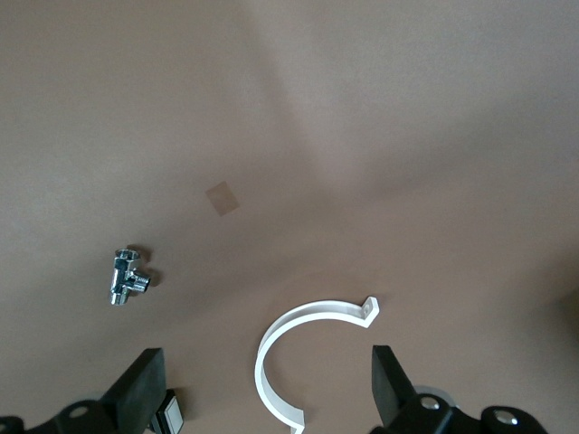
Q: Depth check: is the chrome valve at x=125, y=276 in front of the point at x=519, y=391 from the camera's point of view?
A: yes
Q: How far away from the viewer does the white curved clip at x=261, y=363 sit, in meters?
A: around 0.384 meters
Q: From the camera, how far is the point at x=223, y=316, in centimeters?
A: around 38.7 centimeters
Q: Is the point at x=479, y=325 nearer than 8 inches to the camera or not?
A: no
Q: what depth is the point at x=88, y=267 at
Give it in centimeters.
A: around 36.9 centimeters
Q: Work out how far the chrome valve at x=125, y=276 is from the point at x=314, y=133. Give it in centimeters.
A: around 23.9 centimeters
